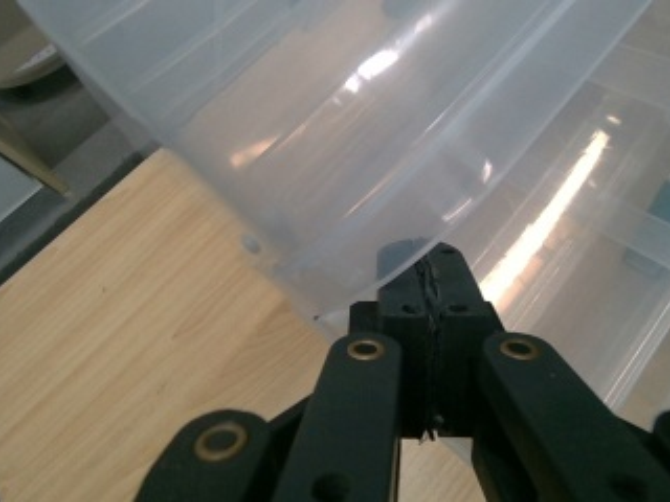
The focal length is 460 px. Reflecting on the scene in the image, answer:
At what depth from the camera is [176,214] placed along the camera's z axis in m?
0.423

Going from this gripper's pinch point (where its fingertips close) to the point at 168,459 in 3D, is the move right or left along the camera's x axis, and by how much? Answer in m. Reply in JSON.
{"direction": "left", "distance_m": 0.037}

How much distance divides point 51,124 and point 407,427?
1.850 metres

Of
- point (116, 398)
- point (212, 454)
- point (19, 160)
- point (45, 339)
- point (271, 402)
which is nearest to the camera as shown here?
point (212, 454)

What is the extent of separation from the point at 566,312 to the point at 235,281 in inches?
9.66

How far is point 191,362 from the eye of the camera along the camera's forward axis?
1.149 ft

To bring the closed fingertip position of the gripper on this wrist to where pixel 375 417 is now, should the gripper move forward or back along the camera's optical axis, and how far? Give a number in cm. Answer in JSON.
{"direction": "back", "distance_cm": 5.4}

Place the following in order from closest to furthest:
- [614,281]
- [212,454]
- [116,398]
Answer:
[212,454] < [614,281] < [116,398]

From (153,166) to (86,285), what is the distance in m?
0.130

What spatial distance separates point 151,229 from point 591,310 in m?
0.363

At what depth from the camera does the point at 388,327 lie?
3.26 inches

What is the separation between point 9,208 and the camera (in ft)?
4.330

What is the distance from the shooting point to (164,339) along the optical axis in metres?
0.366

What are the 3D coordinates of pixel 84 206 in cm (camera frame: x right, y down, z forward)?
(-72.2, -13.1, 136.3)

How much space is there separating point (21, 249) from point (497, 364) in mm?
1560

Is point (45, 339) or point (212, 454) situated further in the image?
point (45, 339)

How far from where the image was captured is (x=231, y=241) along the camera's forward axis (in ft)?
1.286

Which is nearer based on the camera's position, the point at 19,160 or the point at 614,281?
the point at 614,281

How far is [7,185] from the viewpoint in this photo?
1280 mm

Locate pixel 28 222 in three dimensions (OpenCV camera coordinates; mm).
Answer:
(-868, -81, 1346)

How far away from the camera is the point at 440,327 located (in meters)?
0.082

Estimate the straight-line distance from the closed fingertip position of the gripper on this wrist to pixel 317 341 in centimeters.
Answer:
22.7

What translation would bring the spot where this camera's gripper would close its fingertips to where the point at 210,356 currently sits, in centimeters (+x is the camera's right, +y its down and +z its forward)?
(-11.1, 7.2, 23.6)

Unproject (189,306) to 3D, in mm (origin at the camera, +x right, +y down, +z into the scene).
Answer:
(-116, 44, 374)

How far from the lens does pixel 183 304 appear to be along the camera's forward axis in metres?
0.377
